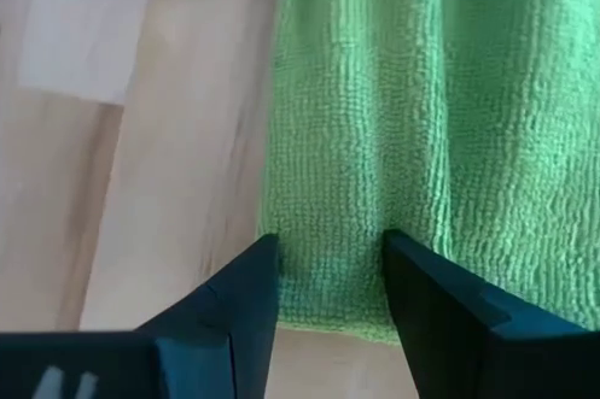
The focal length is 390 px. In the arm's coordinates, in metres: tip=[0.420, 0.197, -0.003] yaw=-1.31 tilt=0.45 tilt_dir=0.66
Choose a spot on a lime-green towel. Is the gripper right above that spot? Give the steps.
Lime-green towel: at (476, 109)
Going straight down, the gripper lands at: (335, 250)
Gap right in the image ≈ 0.038 m
Gap up in the image ≈ 0.038 m
Image right, in the arm's axes = (cos(yaw), sin(yaw)) = (cos(-1.31), sin(-1.31)) = (0.258, -0.966)
Image up, in the arm's axes = (-sin(yaw), cos(yaw)) = (0.966, 0.258)
Move = gap right × image right + gap up × image up = 0.038 × (0.258, -0.966) + 0.038 × (0.966, 0.258) = (0.047, -0.027) m
Goal = tip + move = (0.420, 0.197) + (0.047, -0.027) = (0.467, 0.170) m
Distance to move = √(0.047² + (-0.027)²) = 0.054 m
Lined up (within 0.02 m)? 0.054 ≥ 0.02, so no
